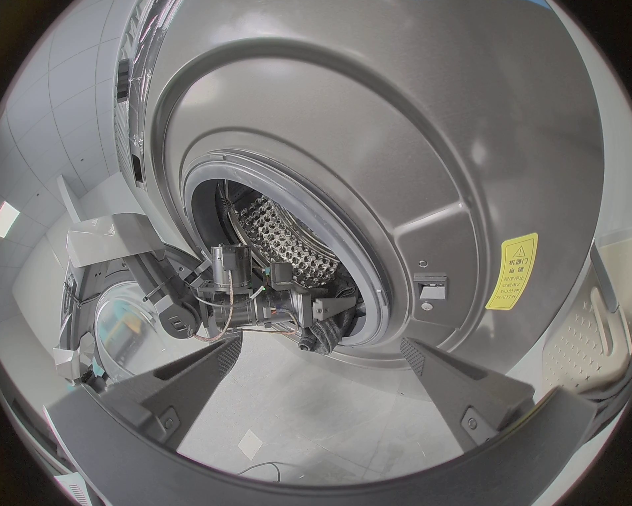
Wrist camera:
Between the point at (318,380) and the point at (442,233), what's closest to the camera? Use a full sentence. Of the point at (318,380) and the point at (442,233), the one in front from the camera's view is the point at (442,233).
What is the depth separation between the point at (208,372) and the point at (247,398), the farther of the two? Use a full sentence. The depth of the point at (247,398) exceeds that of the point at (208,372) by 18.8 inches.
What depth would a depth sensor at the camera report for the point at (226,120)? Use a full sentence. The camera is separated from the point at (226,120) by 3.5 inches.
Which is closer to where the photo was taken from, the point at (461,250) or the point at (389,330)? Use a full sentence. The nearer to the camera, of the point at (461,250) and the point at (389,330), is the point at (461,250).
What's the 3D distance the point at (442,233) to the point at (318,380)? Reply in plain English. Straight-line distance, the point at (442,233) to the point at (318,380): 24.7 inches.
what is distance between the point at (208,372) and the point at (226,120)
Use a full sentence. The distance from the point at (208,372) to the point at (226,120) is 5.9 inches.
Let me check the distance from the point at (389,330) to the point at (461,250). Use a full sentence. The point at (389,330) and the point at (461,250) sit about 4.7 inches from each other.
